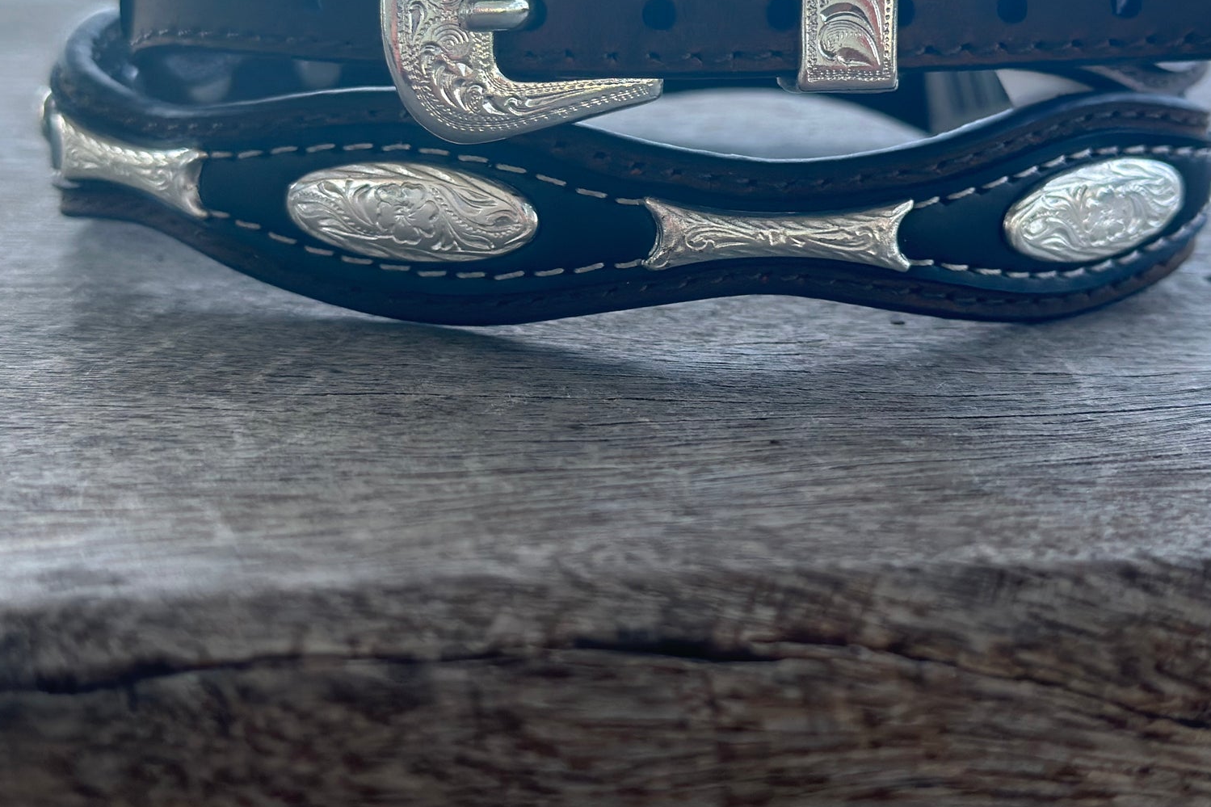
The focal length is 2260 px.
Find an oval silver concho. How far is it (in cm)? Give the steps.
Pixel: (412, 212)
Opposite edges: (290, 199), (535, 226)
Apparent size = sqrt((535 - 290)**2 + (226 - 199)**2) = 246 px
Actual size ~ 4.0 cm
Depth = focal length * actual size / apparent size = 2260 * 4.0 / 246 = 36.7 cm
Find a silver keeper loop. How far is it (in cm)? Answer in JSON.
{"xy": [847, 7], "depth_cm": 36.7}
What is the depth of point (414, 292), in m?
0.374
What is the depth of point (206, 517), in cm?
31.2
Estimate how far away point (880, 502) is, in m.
0.321
